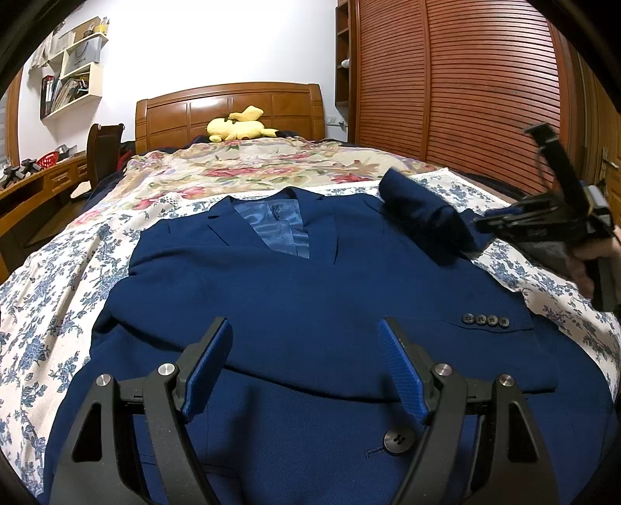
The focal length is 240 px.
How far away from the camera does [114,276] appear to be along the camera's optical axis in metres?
0.265

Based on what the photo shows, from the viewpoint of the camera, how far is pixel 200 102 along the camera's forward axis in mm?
1345

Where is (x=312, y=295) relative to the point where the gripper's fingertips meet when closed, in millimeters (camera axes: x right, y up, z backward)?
(7, 3, -91)

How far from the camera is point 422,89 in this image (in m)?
0.844

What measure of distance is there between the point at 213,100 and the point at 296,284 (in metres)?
1.772

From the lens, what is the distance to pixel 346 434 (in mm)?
111

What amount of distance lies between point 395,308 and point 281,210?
0.282 metres

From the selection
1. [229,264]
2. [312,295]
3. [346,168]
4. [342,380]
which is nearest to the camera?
[342,380]

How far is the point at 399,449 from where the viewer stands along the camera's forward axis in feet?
0.316

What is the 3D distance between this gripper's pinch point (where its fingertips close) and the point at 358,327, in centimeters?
7.2

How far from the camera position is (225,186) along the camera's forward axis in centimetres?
64.4

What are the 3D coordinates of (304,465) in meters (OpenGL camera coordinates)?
(0.000, -0.111, -0.095)

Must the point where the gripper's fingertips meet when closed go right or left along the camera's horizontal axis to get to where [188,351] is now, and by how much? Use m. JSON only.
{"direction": "left", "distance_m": 0.046}

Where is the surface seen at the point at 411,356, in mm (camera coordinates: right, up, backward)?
(41, -37, -80)

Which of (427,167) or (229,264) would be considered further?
(427,167)

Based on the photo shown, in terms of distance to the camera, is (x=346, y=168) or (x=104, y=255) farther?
(x=346, y=168)

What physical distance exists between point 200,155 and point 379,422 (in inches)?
56.25

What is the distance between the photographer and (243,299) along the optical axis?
0.213 metres

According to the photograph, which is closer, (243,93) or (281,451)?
(281,451)

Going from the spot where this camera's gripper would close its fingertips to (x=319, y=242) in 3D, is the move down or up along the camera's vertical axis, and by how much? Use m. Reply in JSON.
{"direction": "up", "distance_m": 0.059}

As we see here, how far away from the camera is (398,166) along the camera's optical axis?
29.33 inches

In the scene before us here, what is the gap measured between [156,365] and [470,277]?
0.343m

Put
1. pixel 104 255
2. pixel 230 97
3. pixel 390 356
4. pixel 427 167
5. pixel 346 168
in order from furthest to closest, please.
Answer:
pixel 230 97, pixel 346 168, pixel 427 167, pixel 104 255, pixel 390 356

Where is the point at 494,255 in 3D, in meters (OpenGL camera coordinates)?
(0.328, 0.008, -0.319)

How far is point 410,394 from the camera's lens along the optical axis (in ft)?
0.231

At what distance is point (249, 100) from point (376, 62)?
37.02 inches

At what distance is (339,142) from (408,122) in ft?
1.767
